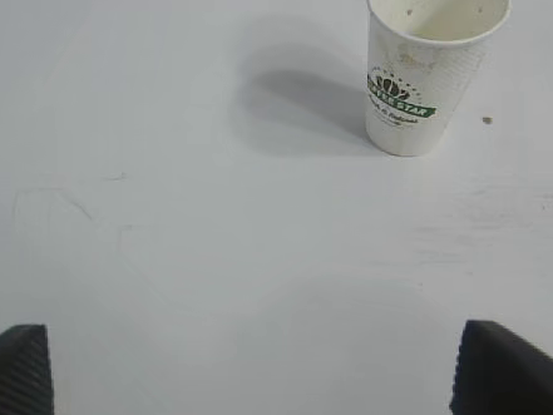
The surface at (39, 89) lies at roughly 528 millimetres from the camera.
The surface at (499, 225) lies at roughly 452 millimetres from the camera.
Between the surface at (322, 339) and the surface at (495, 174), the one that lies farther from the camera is the surface at (495, 174).
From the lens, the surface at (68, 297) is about 418 millimetres away.
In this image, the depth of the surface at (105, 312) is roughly 411 millimetres.
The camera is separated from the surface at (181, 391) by 382 millimetres.
